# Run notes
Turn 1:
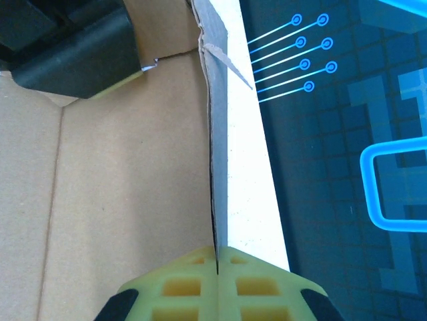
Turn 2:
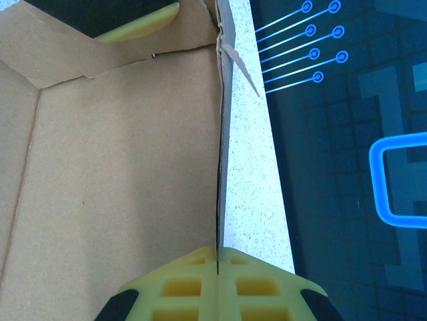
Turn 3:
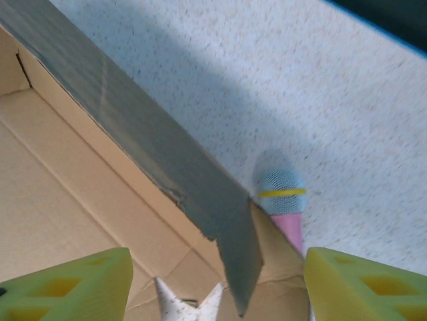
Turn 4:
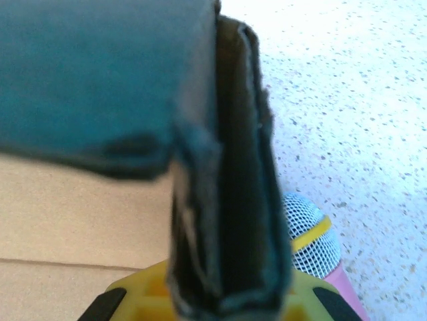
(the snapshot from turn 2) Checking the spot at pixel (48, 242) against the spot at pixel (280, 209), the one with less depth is the spot at pixel (48, 242).
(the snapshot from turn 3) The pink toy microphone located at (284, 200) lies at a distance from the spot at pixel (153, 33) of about 28 cm.
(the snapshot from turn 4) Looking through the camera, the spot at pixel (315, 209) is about 15 cm away.
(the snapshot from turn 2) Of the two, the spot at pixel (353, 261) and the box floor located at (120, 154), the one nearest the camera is the box floor located at (120, 154).
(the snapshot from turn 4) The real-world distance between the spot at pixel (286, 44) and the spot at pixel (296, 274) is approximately 24 cm.
